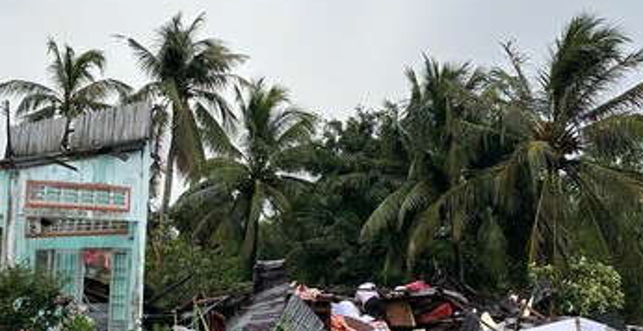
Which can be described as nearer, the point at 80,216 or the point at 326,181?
the point at 80,216

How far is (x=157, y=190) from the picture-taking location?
30270 millimetres

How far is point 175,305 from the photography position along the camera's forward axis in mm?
20274

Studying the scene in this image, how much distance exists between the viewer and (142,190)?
1378cm

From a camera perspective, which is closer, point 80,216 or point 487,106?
point 80,216

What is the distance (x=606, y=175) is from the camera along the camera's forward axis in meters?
21.3

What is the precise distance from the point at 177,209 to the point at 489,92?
10809 millimetres

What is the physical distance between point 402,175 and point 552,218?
5.07 metres

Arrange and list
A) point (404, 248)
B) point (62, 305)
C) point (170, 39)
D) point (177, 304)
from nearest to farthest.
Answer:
point (62, 305), point (177, 304), point (404, 248), point (170, 39)

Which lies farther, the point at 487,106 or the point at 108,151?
the point at 487,106

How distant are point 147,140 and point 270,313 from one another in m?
4.36

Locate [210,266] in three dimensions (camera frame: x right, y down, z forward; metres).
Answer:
(-2.64, 2.42, 22.37)

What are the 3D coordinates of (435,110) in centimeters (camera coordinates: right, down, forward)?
(291, -139, 2425)

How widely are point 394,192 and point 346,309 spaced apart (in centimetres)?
701

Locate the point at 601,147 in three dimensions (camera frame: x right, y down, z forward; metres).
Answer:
(6.34, -0.39, 21.59)

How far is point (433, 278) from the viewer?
78.4 feet

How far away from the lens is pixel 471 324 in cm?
1713

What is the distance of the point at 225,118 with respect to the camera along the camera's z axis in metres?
29.2

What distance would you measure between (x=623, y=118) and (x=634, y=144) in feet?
2.44

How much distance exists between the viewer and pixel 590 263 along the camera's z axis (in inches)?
791

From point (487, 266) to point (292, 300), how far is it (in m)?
8.71

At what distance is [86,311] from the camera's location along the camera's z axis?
16733mm

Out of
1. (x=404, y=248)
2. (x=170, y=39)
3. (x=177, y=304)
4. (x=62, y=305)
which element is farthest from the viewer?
(x=170, y=39)
